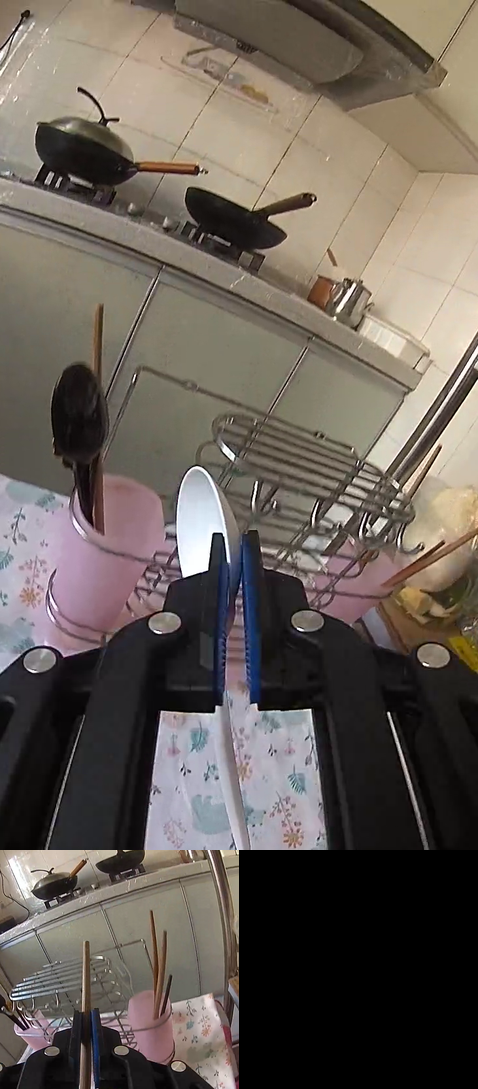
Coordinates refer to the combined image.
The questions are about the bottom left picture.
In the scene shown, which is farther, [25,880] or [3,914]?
[3,914]

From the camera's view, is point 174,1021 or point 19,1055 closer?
point 174,1021

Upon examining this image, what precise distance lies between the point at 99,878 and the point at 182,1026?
1.236 meters

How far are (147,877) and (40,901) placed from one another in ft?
3.362

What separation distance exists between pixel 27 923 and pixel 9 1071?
98.5 centimetres

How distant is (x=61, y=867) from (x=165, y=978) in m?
1.116

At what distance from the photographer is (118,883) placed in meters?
0.770

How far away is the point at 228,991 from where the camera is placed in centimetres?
45.8

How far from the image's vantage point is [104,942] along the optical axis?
0.925m

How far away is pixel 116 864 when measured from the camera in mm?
903

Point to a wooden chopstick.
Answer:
(86, 979)

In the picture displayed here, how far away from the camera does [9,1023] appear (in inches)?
40.20

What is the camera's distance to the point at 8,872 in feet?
4.085

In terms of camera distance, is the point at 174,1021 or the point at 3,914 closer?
the point at 174,1021

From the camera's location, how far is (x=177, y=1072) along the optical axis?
6.8 centimetres

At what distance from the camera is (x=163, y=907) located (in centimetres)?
81.7

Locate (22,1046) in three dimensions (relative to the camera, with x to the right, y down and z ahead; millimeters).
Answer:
(-651, 545, 1078)

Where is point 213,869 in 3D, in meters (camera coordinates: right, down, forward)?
(0.218, -0.213, 0.330)
